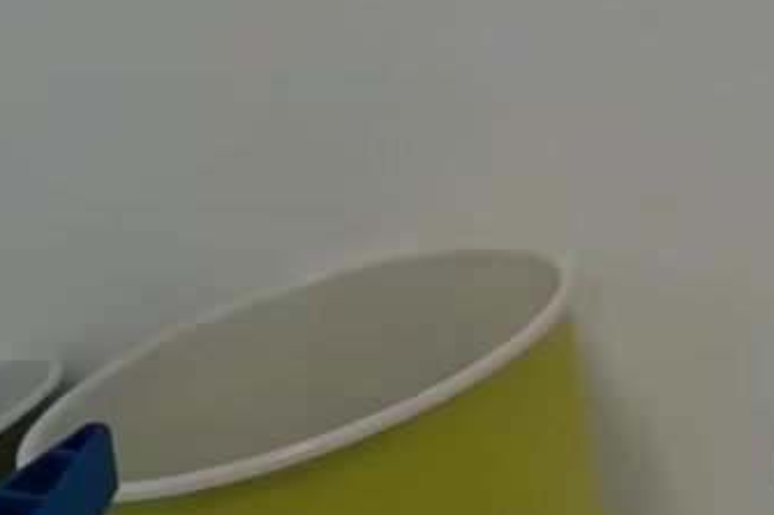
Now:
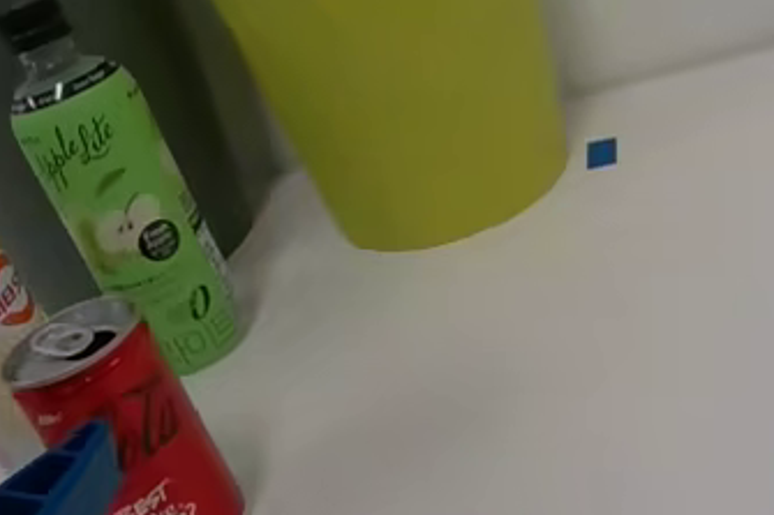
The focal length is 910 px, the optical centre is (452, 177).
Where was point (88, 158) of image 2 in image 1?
out of view
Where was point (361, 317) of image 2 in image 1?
out of view
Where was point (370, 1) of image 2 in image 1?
out of view
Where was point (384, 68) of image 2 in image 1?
out of view
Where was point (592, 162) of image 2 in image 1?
out of view
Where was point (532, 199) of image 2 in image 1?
out of view
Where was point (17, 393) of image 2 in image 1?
out of view
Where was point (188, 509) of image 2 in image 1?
out of view
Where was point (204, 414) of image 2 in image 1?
out of view
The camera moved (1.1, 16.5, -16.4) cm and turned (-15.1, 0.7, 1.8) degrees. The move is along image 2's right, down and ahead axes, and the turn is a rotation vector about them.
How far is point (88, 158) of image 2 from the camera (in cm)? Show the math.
Match in image 1: out of view, so can't triangulate
Depth by eye ≈ 43.5 cm
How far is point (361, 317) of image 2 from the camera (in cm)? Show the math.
Match in image 1: out of view, so can't triangulate
Depth by eye ≈ 48.4 cm
